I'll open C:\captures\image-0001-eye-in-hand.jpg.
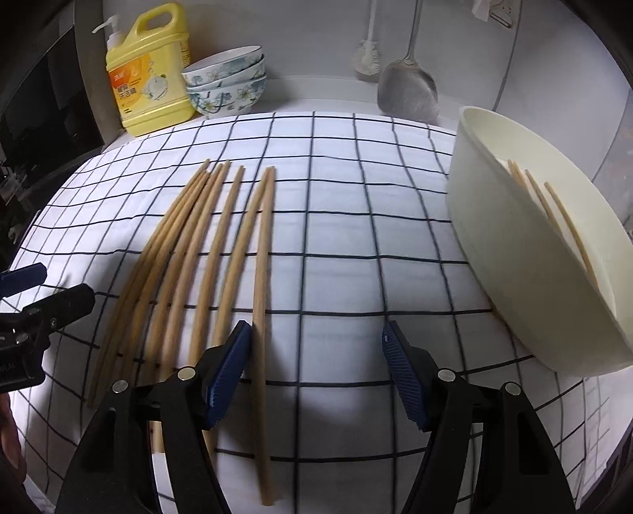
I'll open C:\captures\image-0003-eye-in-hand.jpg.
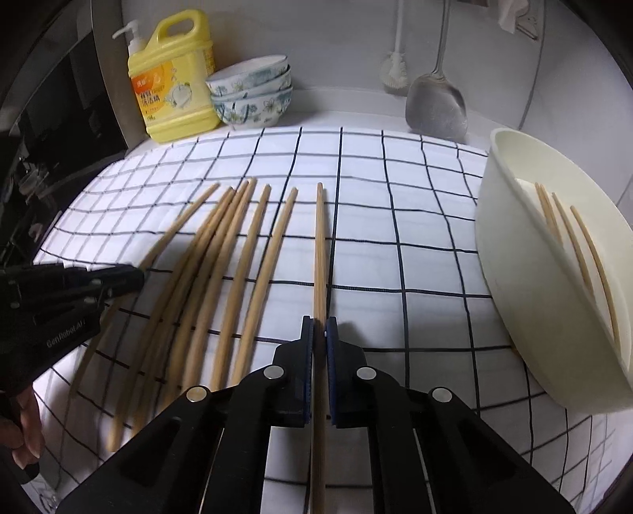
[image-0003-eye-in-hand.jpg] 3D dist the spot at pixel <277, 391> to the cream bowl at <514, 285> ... 5 in
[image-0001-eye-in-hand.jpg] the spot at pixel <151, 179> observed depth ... 8 in
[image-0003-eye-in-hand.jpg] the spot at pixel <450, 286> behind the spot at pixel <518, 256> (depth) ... 2 in
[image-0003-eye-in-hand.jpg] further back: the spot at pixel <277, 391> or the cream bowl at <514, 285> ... the cream bowl at <514, 285>
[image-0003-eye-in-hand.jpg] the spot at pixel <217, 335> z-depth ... 5 in
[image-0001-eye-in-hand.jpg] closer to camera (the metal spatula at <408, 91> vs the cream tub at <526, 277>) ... the cream tub
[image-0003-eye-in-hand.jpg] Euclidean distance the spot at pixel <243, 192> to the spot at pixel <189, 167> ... 4 in
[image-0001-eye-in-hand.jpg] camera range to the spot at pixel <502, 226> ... 4 in
